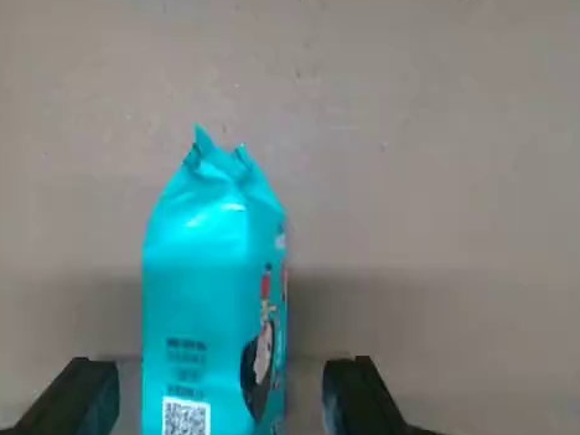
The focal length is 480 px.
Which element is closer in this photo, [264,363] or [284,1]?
[264,363]

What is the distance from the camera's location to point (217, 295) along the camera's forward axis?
127mm

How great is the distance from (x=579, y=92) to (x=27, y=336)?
22.3cm

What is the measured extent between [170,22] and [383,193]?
0.10 meters

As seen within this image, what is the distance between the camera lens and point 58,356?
0.553 ft

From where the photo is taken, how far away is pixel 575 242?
0.609ft

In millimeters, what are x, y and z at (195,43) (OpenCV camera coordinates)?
(-35, -63, 172)

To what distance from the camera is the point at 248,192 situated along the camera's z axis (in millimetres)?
134

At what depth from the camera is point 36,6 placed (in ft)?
0.55

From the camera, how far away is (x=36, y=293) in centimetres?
16.8

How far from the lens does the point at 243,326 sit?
127 mm

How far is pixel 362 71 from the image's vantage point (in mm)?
178

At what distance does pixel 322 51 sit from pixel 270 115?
0.100 feet

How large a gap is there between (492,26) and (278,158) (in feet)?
0.31

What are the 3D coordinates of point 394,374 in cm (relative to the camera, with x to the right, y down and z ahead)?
(3.8, 5.8, 18.0)

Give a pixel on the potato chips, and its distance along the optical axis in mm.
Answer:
[213,324], 126 mm
